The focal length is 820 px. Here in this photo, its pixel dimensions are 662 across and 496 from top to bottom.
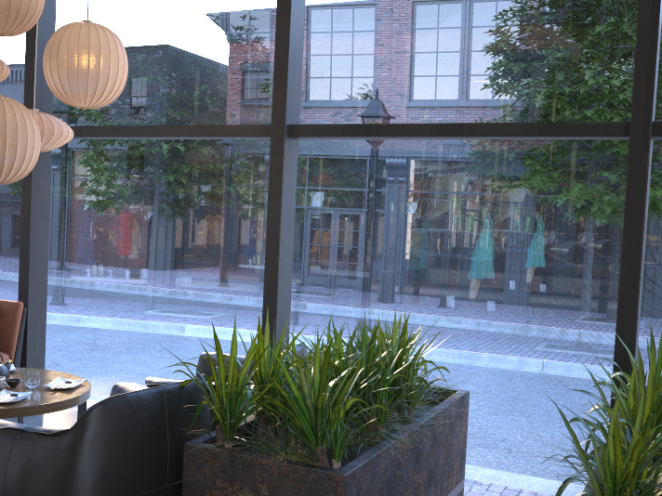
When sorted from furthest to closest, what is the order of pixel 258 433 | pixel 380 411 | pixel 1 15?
pixel 1 15, pixel 380 411, pixel 258 433

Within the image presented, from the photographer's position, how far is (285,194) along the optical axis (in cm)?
516

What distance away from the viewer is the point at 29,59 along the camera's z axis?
5.92 metres

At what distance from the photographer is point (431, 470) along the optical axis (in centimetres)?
405

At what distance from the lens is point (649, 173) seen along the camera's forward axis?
4377mm

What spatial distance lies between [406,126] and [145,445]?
2.48 meters

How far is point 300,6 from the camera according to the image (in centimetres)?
519

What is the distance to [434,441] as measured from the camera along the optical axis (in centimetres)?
406

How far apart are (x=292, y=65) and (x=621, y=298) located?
236 centimetres

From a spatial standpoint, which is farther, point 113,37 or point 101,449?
point 113,37

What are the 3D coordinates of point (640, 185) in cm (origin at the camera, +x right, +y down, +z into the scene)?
(156, -32, 430)

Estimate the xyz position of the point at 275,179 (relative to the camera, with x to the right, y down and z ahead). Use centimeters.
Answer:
(-35, -43, 513)

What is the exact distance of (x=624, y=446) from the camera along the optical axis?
3330mm

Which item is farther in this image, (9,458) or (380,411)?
(380,411)

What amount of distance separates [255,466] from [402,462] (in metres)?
0.76

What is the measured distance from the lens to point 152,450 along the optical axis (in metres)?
3.28

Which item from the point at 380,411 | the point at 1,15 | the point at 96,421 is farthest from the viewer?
the point at 1,15

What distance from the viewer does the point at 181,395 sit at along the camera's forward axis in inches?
136

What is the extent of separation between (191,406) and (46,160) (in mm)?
3270

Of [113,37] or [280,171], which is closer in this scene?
[113,37]

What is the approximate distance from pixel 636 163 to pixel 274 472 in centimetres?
249

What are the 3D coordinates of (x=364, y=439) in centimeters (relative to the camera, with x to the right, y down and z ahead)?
(14, 83, 357)

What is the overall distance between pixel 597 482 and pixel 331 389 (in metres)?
1.12
